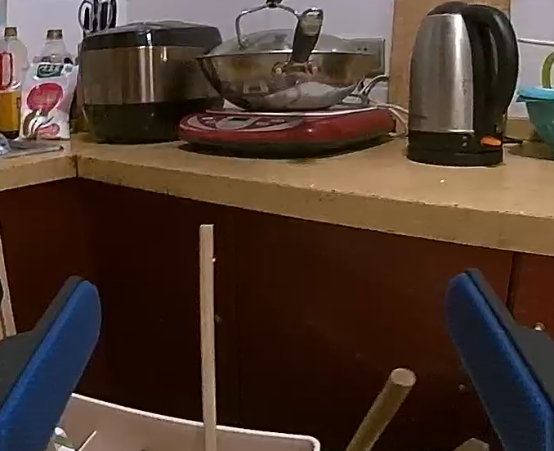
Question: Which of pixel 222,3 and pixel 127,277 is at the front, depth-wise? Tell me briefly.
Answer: Going with pixel 127,277.

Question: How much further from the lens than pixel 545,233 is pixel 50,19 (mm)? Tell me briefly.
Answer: About 869 mm.

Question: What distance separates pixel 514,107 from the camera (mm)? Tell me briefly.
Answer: Looks like 898 mm.

